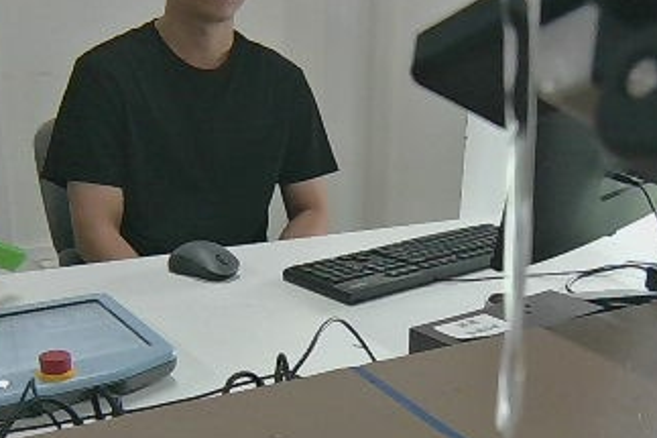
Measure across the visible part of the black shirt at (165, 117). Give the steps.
Real span ~ 40.1 cm
Edge pixels: (88, 53), (269, 202)
Apparent span = sqrt((269 - 88)**2 + (202 - 53)**2) = 234 px
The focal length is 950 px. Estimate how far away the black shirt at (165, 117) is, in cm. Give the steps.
Depth = focal length * real span / apparent span = 950 * 40.1 / 234 = 162.8 cm
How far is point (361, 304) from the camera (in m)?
1.238
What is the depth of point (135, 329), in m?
1.017
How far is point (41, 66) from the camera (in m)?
2.343
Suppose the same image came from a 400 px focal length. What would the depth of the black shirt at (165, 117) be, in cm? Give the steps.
Depth = focal length * real span / apparent span = 400 * 40.1 / 234 = 68.5 cm
